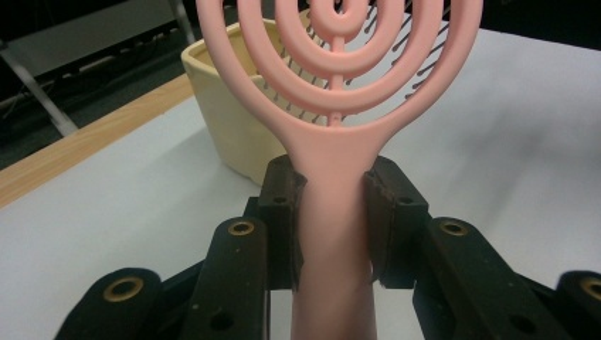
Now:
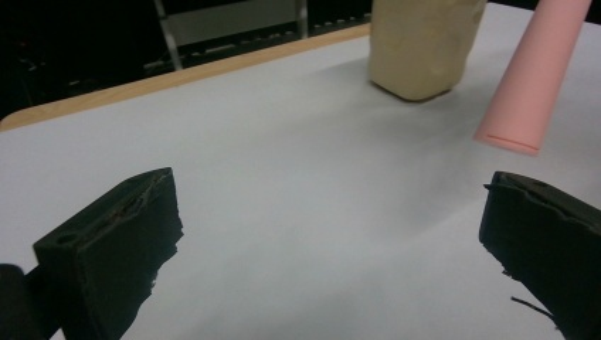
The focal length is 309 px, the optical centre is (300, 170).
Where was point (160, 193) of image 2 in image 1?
on the gripper
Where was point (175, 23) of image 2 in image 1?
[21, 50]
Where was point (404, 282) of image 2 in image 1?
out of view
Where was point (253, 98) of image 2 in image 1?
[80, 226]
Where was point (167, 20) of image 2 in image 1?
[10, 49]
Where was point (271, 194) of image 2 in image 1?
out of view
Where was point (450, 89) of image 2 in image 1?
hidden
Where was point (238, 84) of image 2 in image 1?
[63, 201]
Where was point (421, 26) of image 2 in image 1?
[249, 123]
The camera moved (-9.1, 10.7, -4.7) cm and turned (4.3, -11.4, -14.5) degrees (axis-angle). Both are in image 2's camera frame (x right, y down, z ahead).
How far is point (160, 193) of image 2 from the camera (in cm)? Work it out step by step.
Same point in image 1: it moves with the camera, so can't triangulate
Estimated depth ≈ 7.5 cm
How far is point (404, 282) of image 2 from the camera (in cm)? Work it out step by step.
Same point in image 1: out of view, so can't triangulate
Estimated depth ≈ 17.4 cm
